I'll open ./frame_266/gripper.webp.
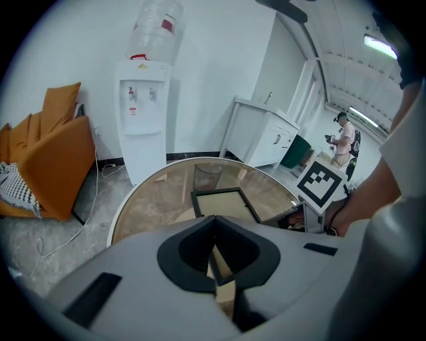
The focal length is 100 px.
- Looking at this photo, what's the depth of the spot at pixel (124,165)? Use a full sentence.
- The camera is separated from the spot at pixel (124,165) by 836 mm.
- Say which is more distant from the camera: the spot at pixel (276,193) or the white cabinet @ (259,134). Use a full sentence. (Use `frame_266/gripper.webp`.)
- Of the spot at pixel (276,193) and the white cabinet @ (259,134), the more remote from the camera is the white cabinet @ (259,134).
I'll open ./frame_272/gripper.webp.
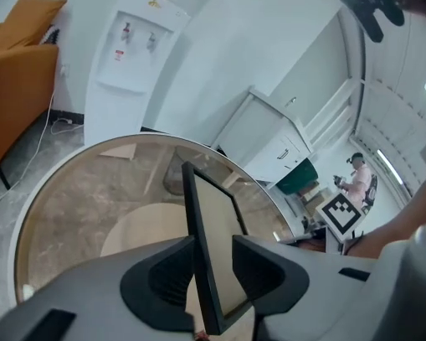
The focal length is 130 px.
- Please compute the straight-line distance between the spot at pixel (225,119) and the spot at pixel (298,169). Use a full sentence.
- The distance of the spot at pixel (225,119) from the spot at pixel (298,169) is about 1377 mm.
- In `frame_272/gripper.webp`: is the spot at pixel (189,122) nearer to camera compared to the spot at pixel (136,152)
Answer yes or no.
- no
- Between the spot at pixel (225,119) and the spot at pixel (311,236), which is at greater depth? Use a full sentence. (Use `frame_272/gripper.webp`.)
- Depth comparison of the spot at pixel (225,119) and the spot at pixel (311,236): the farther is the spot at pixel (225,119).
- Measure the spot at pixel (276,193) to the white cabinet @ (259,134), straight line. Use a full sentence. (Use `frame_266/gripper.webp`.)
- From the spot at pixel (276,193) to the white cabinet @ (259,134) it is 649 mm.
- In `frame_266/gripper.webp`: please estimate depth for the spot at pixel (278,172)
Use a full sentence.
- The spot at pixel (278,172) has a depth from the camera of 1623 mm.
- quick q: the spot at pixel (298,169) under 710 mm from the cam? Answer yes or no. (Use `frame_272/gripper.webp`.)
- no
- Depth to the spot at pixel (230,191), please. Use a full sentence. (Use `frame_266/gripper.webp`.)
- The spot at pixel (230,191) has a depth from the camera of 286 mm.
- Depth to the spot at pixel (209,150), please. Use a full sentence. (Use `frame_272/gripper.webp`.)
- Seen from the camera, the spot at pixel (209,150) lies at a depth of 418 mm.
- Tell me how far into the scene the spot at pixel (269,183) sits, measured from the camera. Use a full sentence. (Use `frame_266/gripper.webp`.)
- From where the picture was taken, the spot at pixel (269,183) is about 444 mm away.
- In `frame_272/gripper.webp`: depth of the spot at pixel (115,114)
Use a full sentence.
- Relative to the camera, the spot at pixel (115,114) sits at a depth of 498 mm.
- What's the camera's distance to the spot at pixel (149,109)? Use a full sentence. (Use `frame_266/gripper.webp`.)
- The camera sees the spot at pixel (149,109) at a depth of 471 mm.
